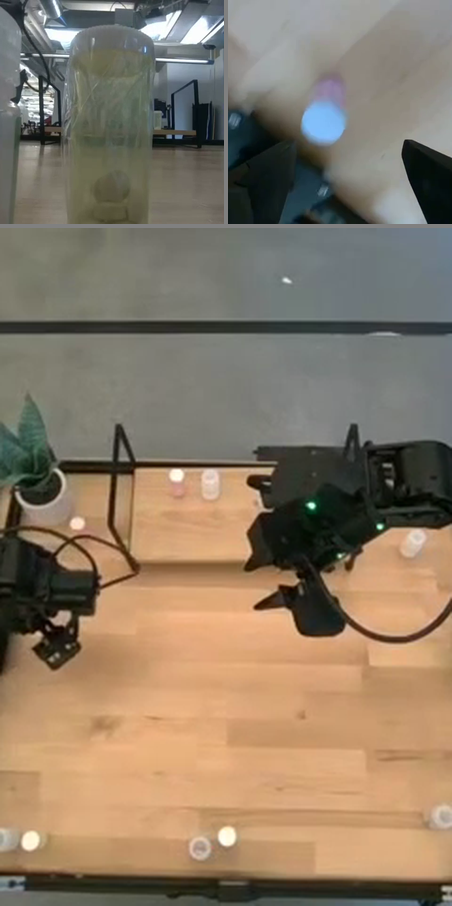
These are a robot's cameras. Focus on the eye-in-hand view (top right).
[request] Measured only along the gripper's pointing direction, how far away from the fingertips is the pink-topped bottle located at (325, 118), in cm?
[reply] 1.8
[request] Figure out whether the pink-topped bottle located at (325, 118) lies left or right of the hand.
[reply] left
